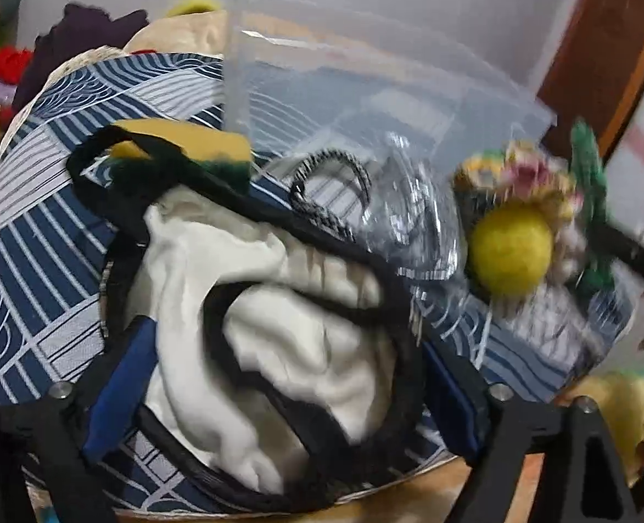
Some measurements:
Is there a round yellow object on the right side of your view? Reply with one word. Yes
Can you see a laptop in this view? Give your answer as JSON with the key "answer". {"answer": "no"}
The spot at (413,228) — depth in inches? Use a full sentence. The picture puts the spot at (413,228) at a depth of 5.8 inches.
Where along the depth axis is the yellow-green sponge at (194,147), counting from the camera in inches? Use a full sentence. In camera coordinates, the yellow-green sponge at (194,147) has a depth of 4.9 inches.
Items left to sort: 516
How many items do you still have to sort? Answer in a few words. 516 items left
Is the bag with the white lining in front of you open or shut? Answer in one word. Open
Is it the case that the yellow ball at (509,253) lies farther from the camera than the white cloth bag at (275,332)? Write 1 for yes and 0 for no. 1
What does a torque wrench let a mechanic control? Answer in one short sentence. It lets a mechanic control how tightly a bolt or nut is turned.
